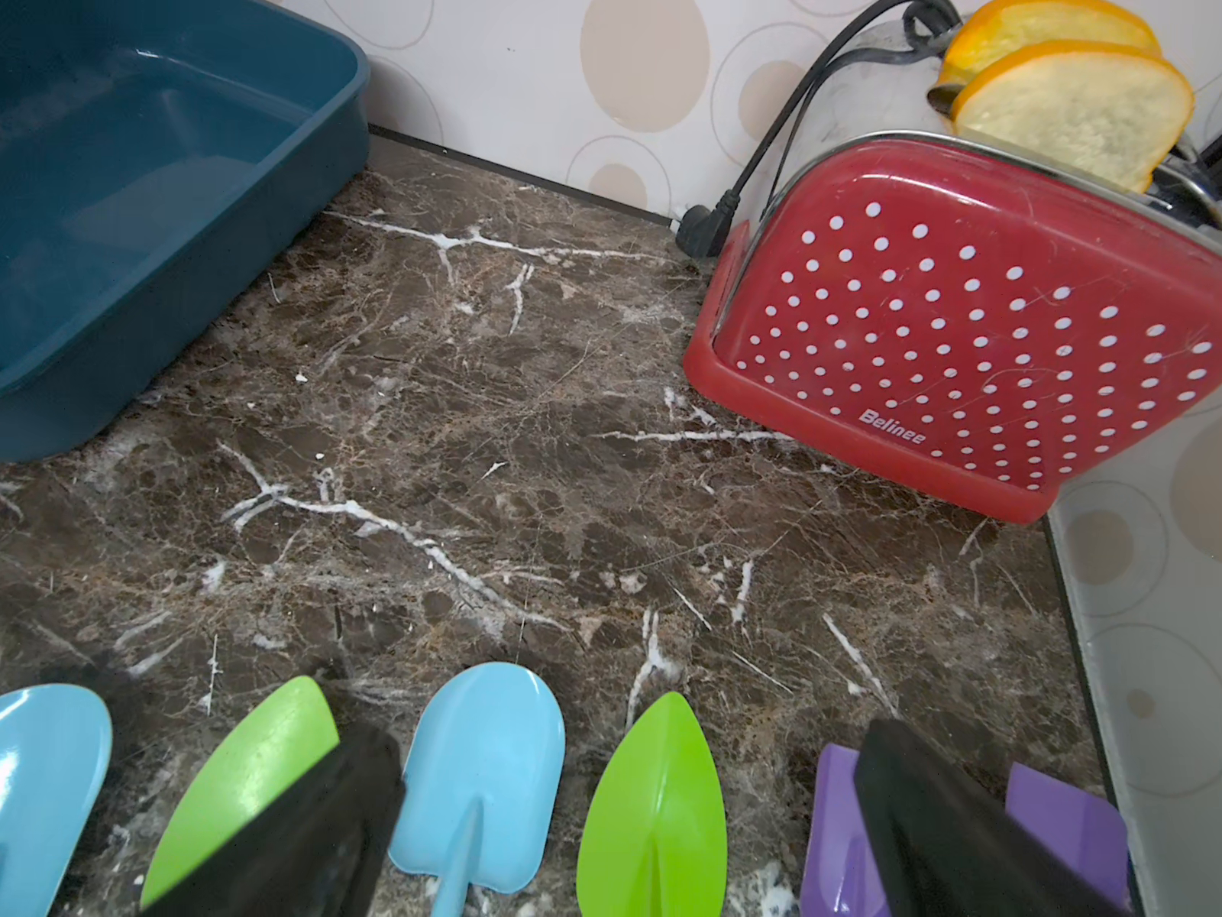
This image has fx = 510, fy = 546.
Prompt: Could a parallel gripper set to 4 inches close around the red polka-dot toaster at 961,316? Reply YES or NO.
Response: NO.

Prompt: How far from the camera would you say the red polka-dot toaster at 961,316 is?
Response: 10.5 inches.

